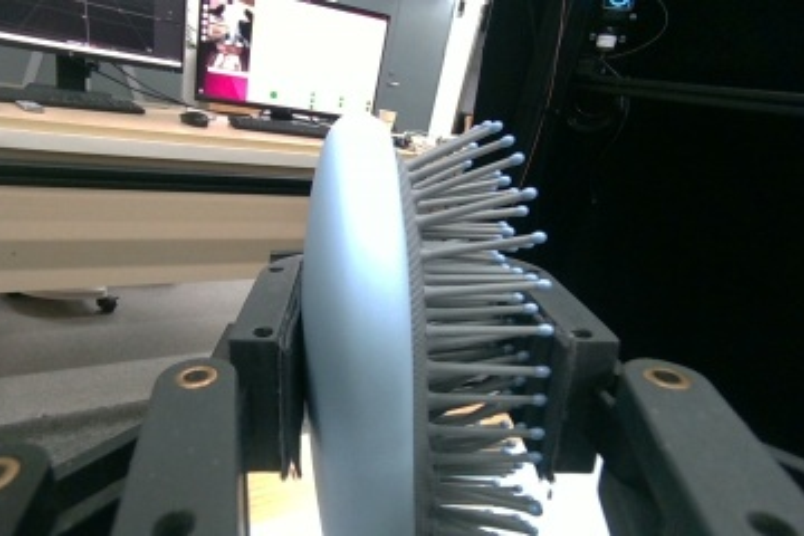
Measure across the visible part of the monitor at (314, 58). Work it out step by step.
Actual size ≈ 60.2 cm
Endpoints: (198, 55), (381, 60)
Apparent size = √((381 − 198)² + (60 − 55)²) = 183 px
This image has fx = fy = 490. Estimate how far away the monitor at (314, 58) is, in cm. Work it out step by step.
Depth = focal length × actual size ÷ apparent size = 490 × 60.2 ÷ 183 = 161.2 cm
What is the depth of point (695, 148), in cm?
109.6
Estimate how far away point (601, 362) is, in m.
0.08
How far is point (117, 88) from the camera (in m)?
1.54
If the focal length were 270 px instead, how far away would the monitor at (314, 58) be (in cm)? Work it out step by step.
Depth = focal length × actual size ÷ apparent size = 270 × 60.2 ÷ 183 = 88.8 cm
